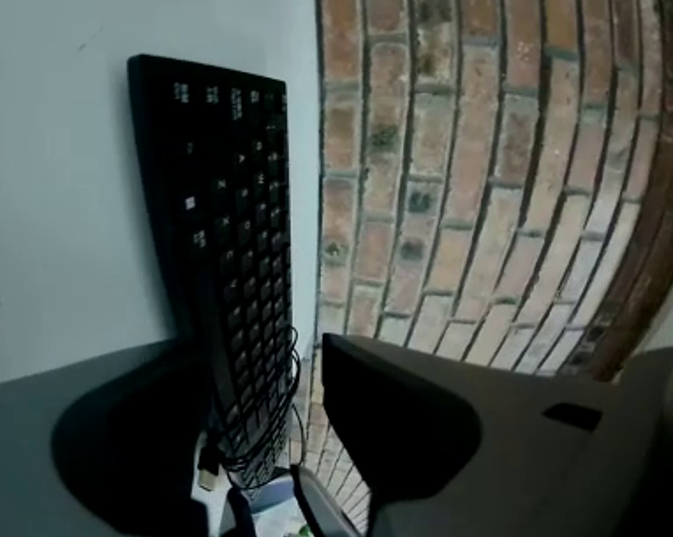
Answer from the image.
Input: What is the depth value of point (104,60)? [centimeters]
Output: 6 centimeters
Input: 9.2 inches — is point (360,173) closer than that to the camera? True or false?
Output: false
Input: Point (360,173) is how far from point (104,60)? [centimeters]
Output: 38 centimeters
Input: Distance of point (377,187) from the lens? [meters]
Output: 0.42 meters
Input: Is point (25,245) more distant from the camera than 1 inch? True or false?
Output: true
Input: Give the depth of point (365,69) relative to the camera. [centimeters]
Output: 32 centimeters
